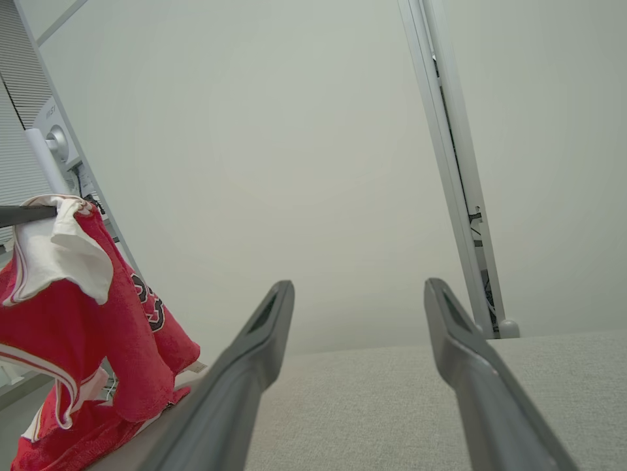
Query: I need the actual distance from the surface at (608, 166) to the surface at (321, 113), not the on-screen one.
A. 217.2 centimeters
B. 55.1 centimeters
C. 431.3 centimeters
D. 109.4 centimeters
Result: B.
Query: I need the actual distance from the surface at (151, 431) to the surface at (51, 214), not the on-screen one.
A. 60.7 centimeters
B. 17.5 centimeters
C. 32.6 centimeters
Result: C.
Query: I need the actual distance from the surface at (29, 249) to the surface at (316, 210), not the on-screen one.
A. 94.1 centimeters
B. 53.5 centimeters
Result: B.
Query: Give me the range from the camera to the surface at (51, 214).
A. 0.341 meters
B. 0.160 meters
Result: A.
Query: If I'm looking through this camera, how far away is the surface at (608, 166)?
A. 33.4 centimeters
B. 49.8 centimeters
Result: B.
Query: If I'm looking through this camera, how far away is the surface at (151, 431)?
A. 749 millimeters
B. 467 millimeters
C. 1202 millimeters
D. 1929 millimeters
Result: B.
